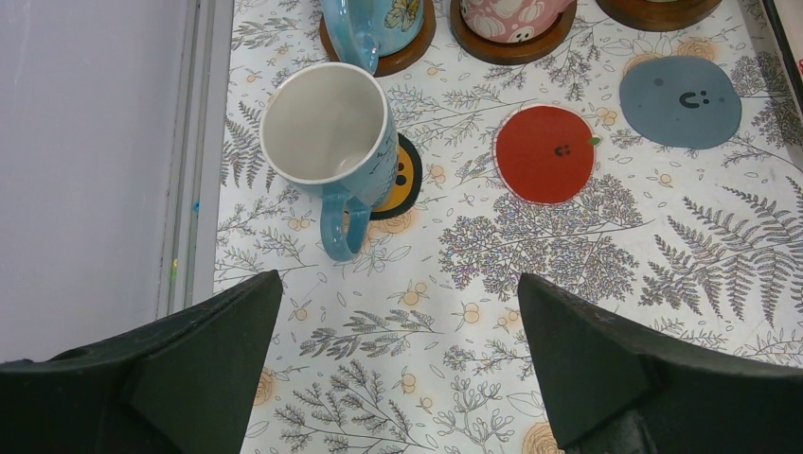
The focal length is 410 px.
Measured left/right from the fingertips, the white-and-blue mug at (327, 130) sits 6cm left.
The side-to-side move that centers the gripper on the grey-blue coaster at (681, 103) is 22cm right.
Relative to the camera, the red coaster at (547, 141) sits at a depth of 33cm.
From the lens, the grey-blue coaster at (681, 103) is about 32cm away.
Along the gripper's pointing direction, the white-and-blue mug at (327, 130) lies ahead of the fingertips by 18cm.
